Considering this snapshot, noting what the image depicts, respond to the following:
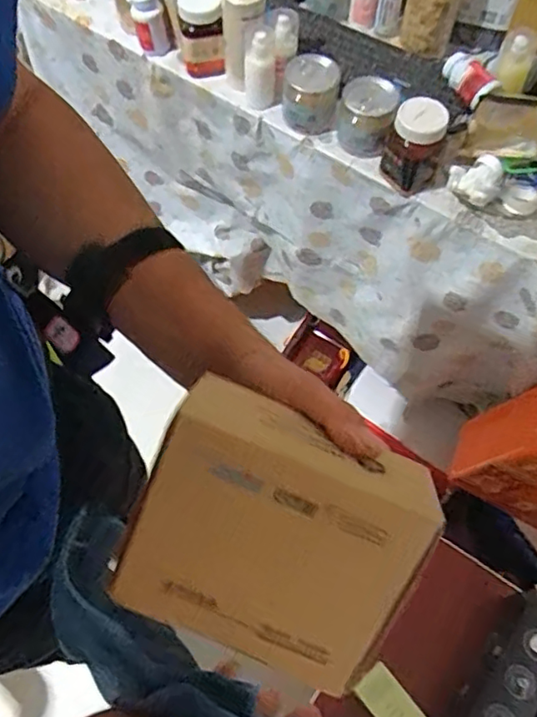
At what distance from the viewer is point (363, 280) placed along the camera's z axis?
1.040 metres

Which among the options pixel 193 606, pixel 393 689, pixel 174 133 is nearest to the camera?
pixel 193 606

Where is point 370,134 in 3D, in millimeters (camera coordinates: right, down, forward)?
(145, -317, 820)

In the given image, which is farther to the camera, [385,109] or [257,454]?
[385,109]

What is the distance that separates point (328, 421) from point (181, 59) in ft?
2.583

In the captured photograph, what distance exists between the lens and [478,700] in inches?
25.60

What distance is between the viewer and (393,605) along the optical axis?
30.6cm

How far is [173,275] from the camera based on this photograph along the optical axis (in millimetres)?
393

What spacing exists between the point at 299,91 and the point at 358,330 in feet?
1.527

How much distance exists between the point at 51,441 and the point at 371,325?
2.394ft

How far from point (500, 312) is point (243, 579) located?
708 mm

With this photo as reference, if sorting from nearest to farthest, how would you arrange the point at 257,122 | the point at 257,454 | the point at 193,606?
the point at 257,454 < the point at 193,606 < the point at 257,122

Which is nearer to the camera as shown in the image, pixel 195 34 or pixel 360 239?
pixel 195 34

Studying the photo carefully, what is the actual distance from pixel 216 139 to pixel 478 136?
17.18 inches

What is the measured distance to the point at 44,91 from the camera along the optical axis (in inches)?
15.80

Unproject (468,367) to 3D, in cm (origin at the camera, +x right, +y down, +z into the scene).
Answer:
(35.2, 1.6, 102.1)

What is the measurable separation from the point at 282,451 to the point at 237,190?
867 mm

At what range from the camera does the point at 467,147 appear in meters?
0.809

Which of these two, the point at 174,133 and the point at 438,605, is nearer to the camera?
the point at 438,605

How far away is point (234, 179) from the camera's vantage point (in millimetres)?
1055

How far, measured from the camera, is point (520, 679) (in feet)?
2.011

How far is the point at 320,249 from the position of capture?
1044mm

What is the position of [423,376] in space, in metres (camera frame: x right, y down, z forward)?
(0.291, 0.033, 1.092)
